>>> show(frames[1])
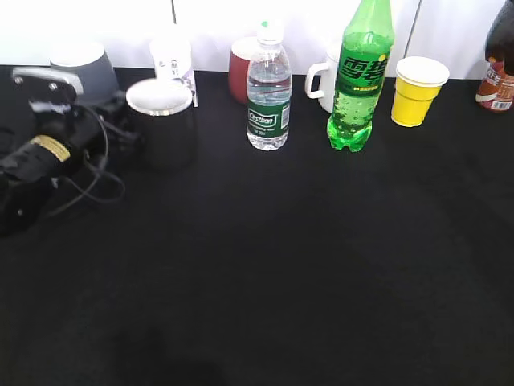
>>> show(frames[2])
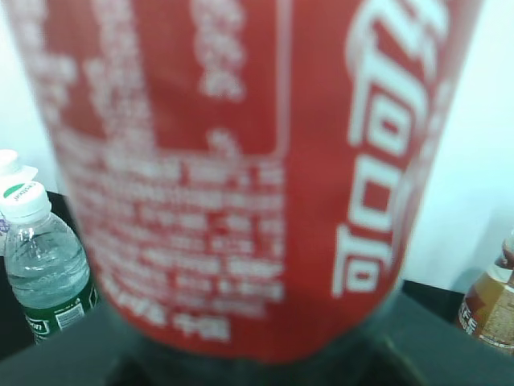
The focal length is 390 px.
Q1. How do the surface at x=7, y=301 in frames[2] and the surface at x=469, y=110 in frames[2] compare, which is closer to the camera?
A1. The surface at x=469, y=110 in frames[2].

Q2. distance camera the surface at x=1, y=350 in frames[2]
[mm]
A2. Approximately 361 millimeters.

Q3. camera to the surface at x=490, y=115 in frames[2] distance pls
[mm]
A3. Approximately 331 millimeters.

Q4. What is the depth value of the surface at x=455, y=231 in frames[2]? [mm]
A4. Approximately 400 millimeters.

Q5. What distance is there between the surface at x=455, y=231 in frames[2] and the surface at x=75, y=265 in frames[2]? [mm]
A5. Approximately 355 millimeters.

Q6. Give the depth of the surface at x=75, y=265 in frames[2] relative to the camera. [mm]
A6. Approximately 325 millimeters.

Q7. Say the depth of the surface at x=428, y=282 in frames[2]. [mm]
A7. Approximately 438 millimeters.

